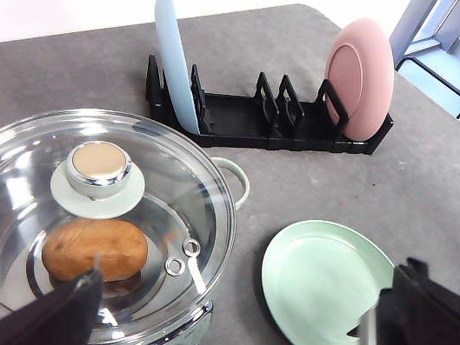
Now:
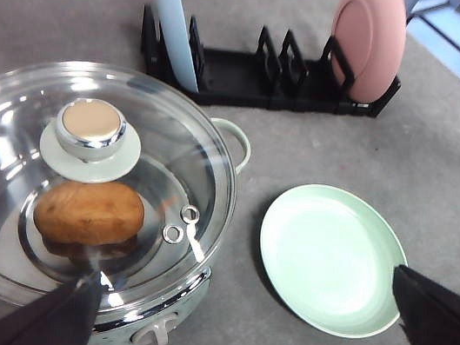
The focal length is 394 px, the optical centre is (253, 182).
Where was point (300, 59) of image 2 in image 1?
[296, 101]
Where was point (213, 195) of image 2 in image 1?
[214, 230]
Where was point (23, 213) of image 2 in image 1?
[31, 252]
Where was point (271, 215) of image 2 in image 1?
[272, 250]
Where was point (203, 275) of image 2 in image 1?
[204, 308]
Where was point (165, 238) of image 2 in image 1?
[168, 271]
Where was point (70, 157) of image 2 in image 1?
[78, 195]
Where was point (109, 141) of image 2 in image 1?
[115, 179]
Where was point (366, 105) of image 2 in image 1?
[361, 143]
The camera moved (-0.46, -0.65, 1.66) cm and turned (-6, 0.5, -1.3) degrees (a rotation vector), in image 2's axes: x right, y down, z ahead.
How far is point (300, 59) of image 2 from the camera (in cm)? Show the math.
Same point in image 1: (296, 101)
Lens distortion: small
Corrected for the turn = (296, 101) rotated by (6, -0.5, 1.3) degrees = (296, 58)
Disparity in x = 296 - 300 = -4 px, too small to triangulate
Estimated depth ~ 64.1 cm
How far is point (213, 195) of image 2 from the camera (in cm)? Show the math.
Same point in image 1: (214, 230)
Lens distortion: small
Corrected for the turn = (214, 230) rotated by (6, -0.5, 1.3) degrees = (210, 188)
Disparity in y = 188 - 195 = -7 px, too small to triangulate
Estimated depth ~ 37.0 cm
